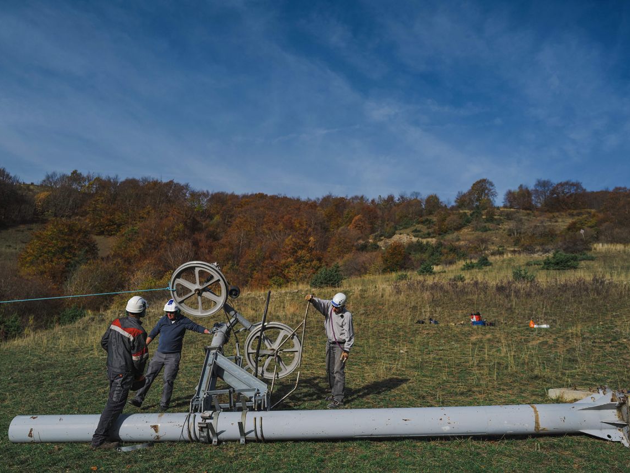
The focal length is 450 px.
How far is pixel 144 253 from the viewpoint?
60348mm

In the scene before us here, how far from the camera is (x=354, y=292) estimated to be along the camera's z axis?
76.8 feet

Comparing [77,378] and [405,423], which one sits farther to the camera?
[77,378]

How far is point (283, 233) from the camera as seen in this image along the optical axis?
200 ft

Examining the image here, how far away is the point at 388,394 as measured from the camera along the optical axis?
30.4ft

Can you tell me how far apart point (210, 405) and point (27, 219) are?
86923mm

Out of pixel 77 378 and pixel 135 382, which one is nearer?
pixel 135 382

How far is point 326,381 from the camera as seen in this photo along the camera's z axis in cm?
1052

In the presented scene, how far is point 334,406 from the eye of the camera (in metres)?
8.30

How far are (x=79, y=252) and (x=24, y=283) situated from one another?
78.8ft

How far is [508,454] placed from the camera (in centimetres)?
607

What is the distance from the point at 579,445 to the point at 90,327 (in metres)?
19.6

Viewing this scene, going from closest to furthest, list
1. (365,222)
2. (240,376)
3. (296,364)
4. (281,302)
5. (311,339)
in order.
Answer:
(240,376) → (296,364) → (311,339) → (281,302) → (365,222)

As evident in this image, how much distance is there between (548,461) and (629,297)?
602 inches

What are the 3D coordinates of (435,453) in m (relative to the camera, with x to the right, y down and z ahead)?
(1.65, 2.96, 6.14)

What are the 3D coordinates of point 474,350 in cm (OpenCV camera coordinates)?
(473, 336, 1328)

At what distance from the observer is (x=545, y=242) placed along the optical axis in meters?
46.9

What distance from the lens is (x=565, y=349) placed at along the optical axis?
12.9 metres

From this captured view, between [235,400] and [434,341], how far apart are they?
8.23 meters

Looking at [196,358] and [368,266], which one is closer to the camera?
[196,358]

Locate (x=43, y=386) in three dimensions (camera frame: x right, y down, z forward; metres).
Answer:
(-6.31, 3.48, 10.50)

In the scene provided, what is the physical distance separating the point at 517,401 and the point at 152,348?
11479 millimetres

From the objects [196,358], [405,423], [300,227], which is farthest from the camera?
[300,227]
